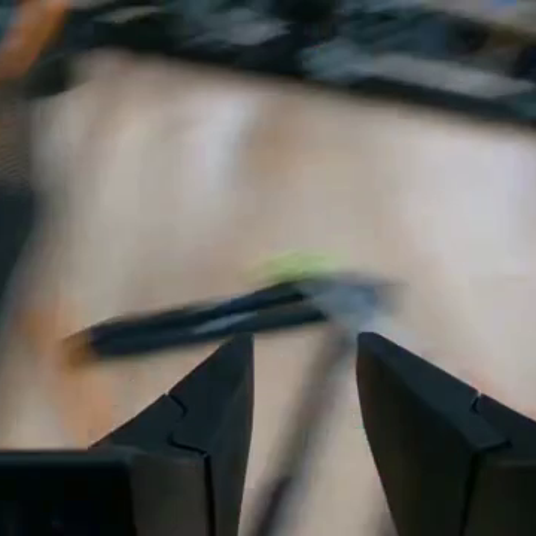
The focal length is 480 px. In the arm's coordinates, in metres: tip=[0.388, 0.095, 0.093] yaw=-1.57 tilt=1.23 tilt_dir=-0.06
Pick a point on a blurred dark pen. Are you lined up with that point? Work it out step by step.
Blurred dark pen: at (212, 316)
Where the gripper would land if it went straight down: below the image
Offset right in the image ≈ -0.017 m
Offset up in the image ≈ 0.103 m
Image right, in the arm's axes = (cos(yaw), sin(yaw)) = (cos(-1.57), sin(-1.57)) = (0.001, -1.000)
Image up, in the arm's axes = (-sin(yaw), cos(yaw)) = (1.000, 0.001)
Move = offset right × image right + offset up × image up = -0.017 × (0.001, -1.000) + 0.103 × (1.000, 0.001) = (0.103, 0.017) m
New position = tip + move = (0.388, 0.095) + (0.103, 0.017) = (0.491, 0.112) m
Distance to move = √(0.103² + 0.017²) = 0.104 m
Lined up (within 0.02 m)? 0.104 ≥ 0.02, so no
